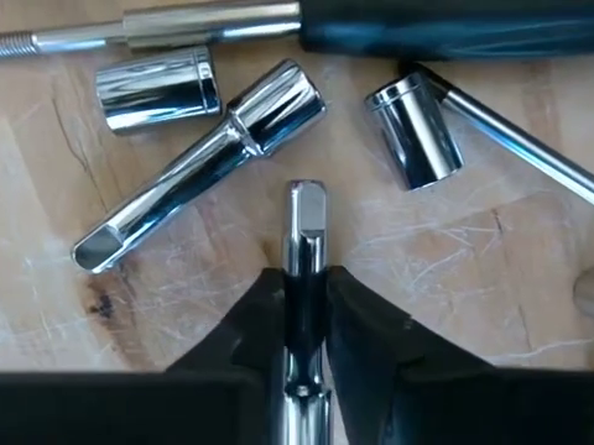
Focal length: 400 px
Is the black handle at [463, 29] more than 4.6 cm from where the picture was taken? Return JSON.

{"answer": true}

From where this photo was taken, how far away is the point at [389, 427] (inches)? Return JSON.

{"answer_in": 2.6}

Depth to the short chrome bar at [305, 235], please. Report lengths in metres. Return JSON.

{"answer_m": 0.102}

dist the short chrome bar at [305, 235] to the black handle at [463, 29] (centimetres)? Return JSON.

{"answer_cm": 5.9}

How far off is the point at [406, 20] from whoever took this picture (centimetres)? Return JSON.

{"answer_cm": 9.1}

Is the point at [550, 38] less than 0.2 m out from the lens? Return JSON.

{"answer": true}

